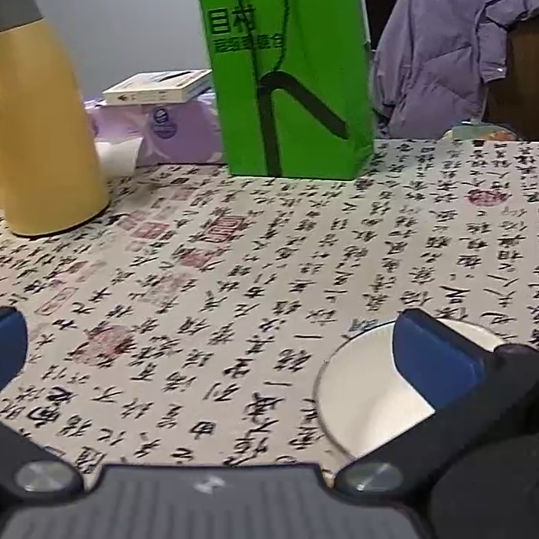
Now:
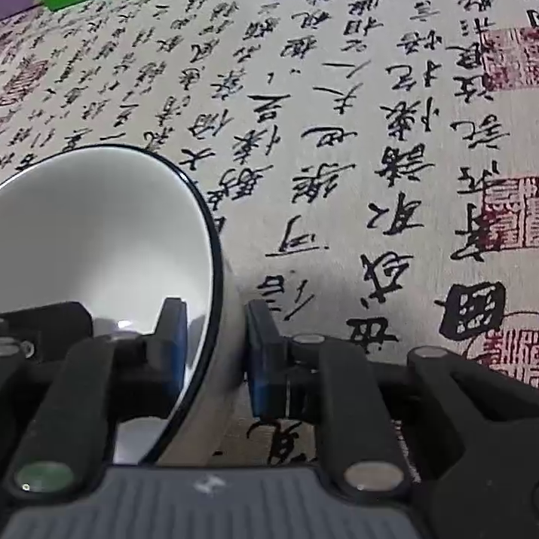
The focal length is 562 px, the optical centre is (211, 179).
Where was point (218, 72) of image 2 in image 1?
[412, 266]
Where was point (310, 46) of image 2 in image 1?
[477, 262]
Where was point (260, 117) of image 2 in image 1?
[451, 300]
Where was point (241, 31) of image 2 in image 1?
[423, 241]
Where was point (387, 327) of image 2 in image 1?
out of view
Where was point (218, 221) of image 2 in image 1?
hidden
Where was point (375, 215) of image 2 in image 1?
hidden
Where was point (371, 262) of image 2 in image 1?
hidden
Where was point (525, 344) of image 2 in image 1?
out of view
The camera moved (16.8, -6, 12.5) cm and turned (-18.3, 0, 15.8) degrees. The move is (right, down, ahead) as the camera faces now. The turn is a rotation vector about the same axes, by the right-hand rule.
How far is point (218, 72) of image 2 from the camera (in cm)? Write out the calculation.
Match in image 1: (412, 266)
Lens distortion: too large to triangulate
Estimated depth ~ 34.1 cm
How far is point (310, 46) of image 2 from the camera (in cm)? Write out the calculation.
Match in image 1: (477, 262)
Lens distortion: too large to triangulate
Estimated depth ~ 31.9 cm
